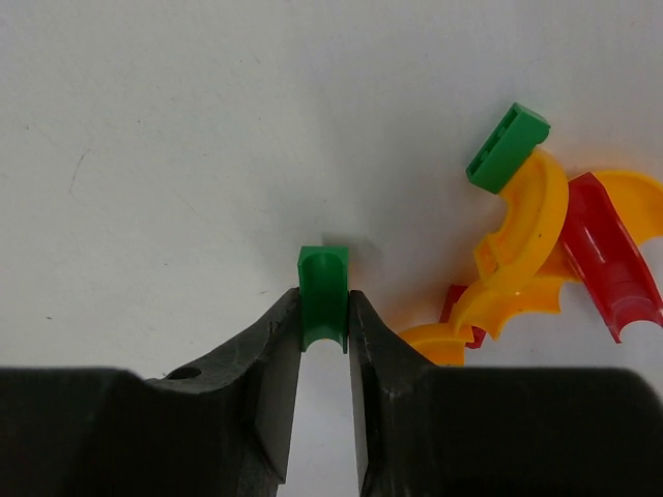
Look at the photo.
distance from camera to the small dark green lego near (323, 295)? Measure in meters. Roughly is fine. approximately 0.14 meters
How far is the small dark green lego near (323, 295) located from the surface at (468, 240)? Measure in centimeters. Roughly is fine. approximately 5 centimeters
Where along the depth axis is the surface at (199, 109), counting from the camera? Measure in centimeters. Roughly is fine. approximately 12 centimeters
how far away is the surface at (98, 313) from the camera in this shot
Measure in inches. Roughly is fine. approximately 7 inches
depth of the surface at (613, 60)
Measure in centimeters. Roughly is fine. approximately 10 centimeters
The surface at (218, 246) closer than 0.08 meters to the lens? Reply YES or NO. NO
